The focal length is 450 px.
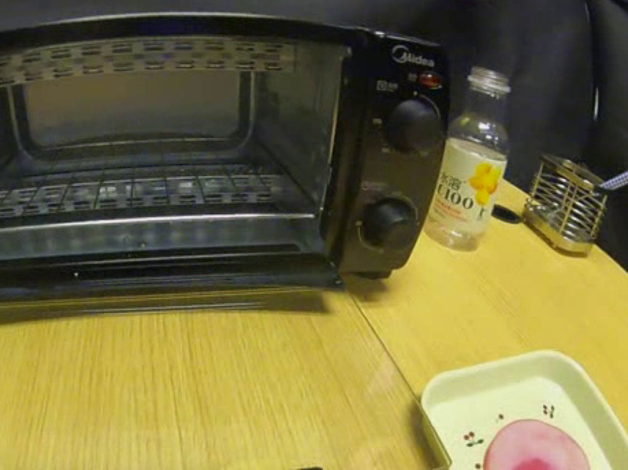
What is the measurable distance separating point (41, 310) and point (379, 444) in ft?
0.695

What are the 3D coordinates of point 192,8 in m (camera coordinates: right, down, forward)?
(-0.121, -0.335, 0.478)

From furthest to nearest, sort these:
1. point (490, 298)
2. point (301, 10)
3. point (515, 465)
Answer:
1. point (301, 10)
2. point (490, 298)
3. point (515, 465)

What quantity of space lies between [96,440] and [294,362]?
112 mm

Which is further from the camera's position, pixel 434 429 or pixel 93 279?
pixel 93 279

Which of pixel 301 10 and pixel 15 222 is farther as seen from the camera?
pixel 301 10

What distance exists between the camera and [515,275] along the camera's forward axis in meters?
0.368

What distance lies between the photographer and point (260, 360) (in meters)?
0.221

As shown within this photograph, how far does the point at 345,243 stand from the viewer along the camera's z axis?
0.865ft

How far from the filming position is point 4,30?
146 millimetres

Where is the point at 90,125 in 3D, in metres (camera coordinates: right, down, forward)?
(-0.200, -0.129, 0.368)

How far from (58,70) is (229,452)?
267 mm

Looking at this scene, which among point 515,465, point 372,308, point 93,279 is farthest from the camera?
point 372,308

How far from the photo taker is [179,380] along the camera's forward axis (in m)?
0.196

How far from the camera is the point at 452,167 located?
1.174ft

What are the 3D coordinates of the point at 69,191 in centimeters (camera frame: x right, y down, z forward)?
(-17.1, -4.1, 27.8)

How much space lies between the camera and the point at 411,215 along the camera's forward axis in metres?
0.260

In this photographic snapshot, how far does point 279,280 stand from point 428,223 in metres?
0.190

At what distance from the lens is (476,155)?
34.3cm

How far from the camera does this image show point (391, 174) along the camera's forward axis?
247 millimetres

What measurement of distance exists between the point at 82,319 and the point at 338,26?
0.235 metres

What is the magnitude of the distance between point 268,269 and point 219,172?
11.9 centimetres

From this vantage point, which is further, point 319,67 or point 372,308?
point 372,308
